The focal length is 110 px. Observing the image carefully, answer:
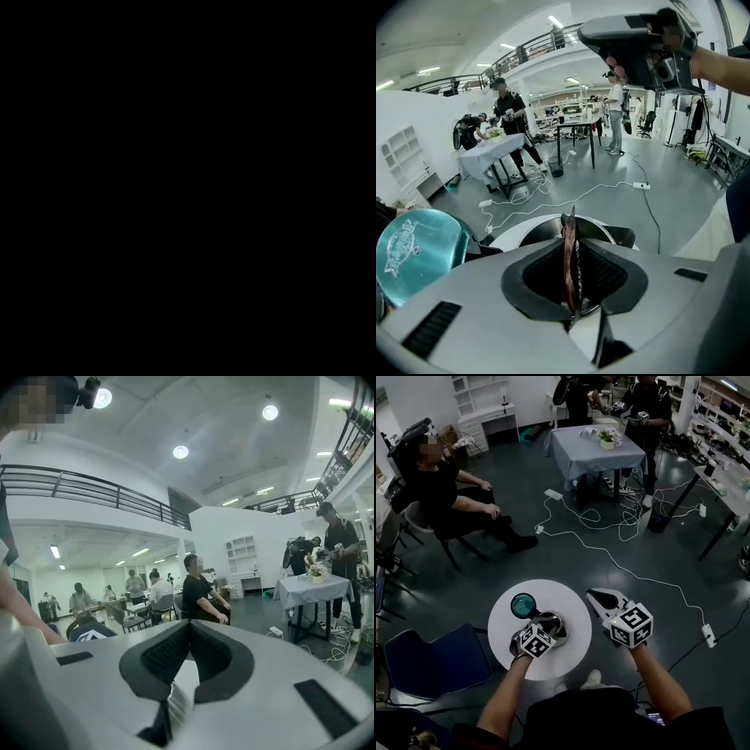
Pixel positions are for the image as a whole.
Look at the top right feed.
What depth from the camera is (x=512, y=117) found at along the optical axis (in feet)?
4.726

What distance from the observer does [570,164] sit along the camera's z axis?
2.326 meters

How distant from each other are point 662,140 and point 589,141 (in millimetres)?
2679

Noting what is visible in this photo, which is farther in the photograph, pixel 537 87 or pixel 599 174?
pixel 537 87

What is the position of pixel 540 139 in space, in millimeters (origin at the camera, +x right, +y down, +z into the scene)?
(-920, -1908, 4283)

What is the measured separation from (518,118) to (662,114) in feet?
15.183

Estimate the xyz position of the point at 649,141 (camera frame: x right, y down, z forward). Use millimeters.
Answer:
(2737, -1457, 2832)

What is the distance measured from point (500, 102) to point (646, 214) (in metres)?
2.636

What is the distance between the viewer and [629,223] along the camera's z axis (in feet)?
3.461

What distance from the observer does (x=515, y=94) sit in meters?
1.407

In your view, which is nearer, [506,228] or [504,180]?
[506,228]

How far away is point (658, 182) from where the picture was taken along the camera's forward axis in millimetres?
1434

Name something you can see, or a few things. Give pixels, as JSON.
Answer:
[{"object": "thin brown tea bag", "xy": [569, 251]}, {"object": "round white table", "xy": [507, 234]}, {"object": "teal lid", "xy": [416, 248]}]

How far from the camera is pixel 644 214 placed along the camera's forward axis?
3.572 feet

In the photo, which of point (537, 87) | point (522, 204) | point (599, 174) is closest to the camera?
point (522, 204)

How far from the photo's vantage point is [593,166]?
2.046m

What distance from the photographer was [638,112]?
397.7cm

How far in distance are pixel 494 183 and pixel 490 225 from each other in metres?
0.875
